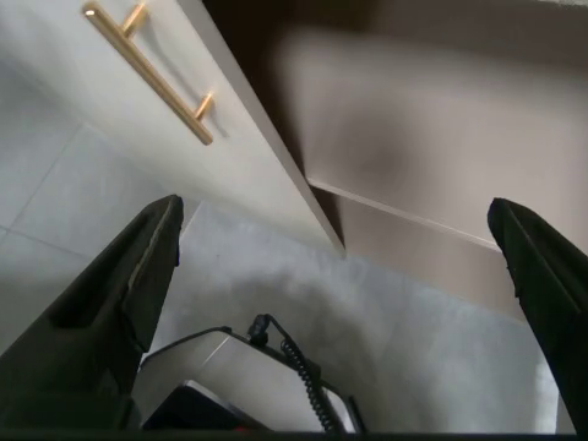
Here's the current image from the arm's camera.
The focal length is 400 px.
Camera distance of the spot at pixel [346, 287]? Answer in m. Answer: Approximately 0.834 metres.
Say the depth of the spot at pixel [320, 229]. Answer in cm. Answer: The spot at pixel [320, 229] sits about 62.0 centimetres away.
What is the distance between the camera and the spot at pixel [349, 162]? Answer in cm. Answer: About 45.0 centimetres from the camera.
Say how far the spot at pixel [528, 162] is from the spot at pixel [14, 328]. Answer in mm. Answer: Roughly 857 millimetres in a straight line.
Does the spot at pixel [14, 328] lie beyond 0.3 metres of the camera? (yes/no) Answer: yes
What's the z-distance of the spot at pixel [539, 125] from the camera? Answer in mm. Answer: Close to 406 millimetres.
